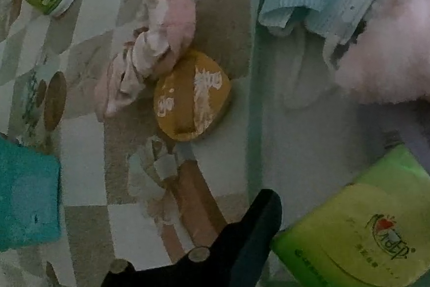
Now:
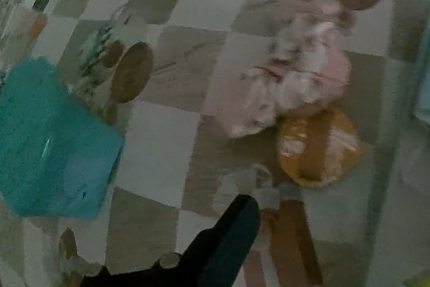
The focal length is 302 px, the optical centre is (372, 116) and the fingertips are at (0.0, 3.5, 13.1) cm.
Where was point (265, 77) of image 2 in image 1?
[125, 48]
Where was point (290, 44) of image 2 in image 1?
[143, 11]
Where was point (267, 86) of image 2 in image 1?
[125, 55]
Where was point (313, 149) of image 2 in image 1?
[181, 100]
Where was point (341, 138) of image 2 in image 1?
[206, 79]
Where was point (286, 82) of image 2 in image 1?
[137, 44]
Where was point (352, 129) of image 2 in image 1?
[217, 66]
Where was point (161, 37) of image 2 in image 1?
[69, 59]
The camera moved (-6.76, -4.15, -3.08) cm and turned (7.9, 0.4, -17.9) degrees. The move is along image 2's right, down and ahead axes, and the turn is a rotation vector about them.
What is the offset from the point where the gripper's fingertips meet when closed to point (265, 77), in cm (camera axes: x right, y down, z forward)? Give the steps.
Same point in image 1: (125, 48)
Lens distortion: too large to triangulate
Depth by eye ≈ 16.8 cm
Right of the camera ≈ -6.2 cm
Down from the camera ≈ -2.3 cm
From the fingertips = (right, down, depth) − fingertips = (-6.2, -2.3, 16.8) − (0.0, 3.5, 13.1) = (-6.2, -5.8, 3.7) cm
Between the fingers? no
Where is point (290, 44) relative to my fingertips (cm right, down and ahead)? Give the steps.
Same point in image 1: (143, 11)
Lens distortion: too large to triangulate
Depth by eye ≈ 17.9 cm
Right of the camera ≈ -5.1 cm
Down from the camera ≈ -4.4 cm
From the fingertips = (right, down, depth) − fingertips = (-5.1, -4.4, 17.9) − (0.0, 3.5, 13.1) = (-5.1, -7.9, 4.8) cm
Between the fingers? no
